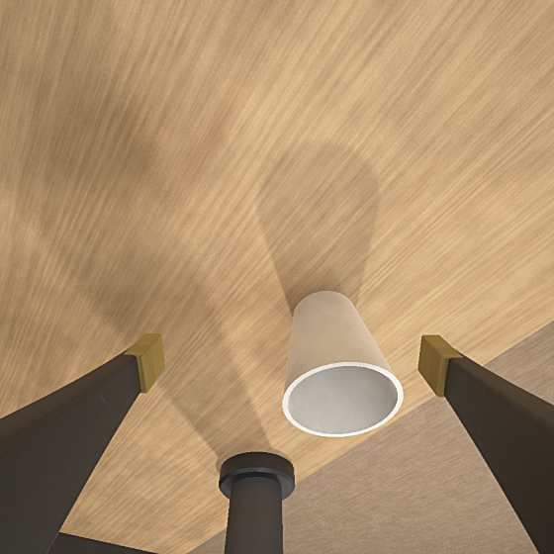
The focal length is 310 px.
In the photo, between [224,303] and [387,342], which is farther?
[387,342]

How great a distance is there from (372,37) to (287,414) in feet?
0.68

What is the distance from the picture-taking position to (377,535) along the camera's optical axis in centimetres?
204.7

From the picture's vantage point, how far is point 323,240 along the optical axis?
212mm

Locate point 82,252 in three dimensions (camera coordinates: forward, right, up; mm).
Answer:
(215, -134, 17)

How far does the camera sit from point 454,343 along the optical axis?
0.872 ft

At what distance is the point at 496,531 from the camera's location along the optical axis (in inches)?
79.83

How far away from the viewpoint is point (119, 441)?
1.125ft

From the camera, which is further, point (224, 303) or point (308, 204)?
point (224, 303)

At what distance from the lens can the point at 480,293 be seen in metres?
0.24

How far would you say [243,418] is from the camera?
322mm

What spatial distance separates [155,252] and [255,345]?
11.2 cm

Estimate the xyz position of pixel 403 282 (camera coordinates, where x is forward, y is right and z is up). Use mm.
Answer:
(231, 94, -4)

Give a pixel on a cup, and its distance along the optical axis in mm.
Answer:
(336,389), 222 mm

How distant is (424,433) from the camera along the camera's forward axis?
4.617 ft

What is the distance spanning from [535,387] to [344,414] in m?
1.46

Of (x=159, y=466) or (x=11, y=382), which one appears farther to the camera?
(x=159, y=466)

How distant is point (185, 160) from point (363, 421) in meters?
0.20
